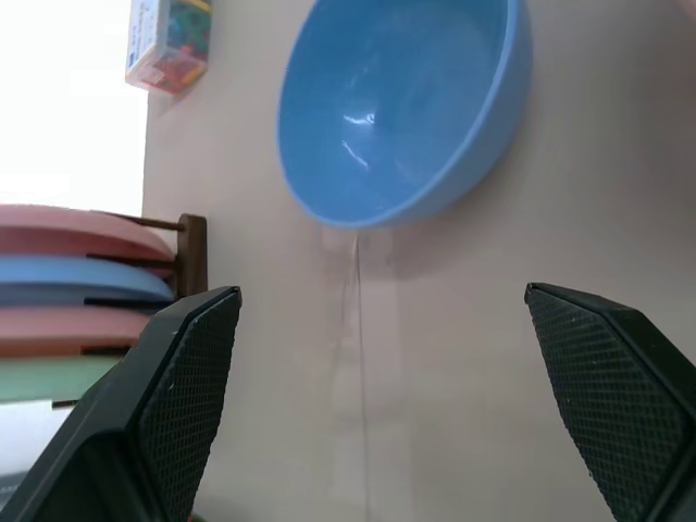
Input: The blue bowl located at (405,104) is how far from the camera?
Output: Around 23 centimeters.
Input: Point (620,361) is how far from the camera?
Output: Around 7 centimeters.
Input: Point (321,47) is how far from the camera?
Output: Around 23 centimeters.
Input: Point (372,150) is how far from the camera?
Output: Around 24 centimeters.
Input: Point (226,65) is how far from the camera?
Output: Around 43 centimeters.
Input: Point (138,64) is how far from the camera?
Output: Around 47 centimeters.
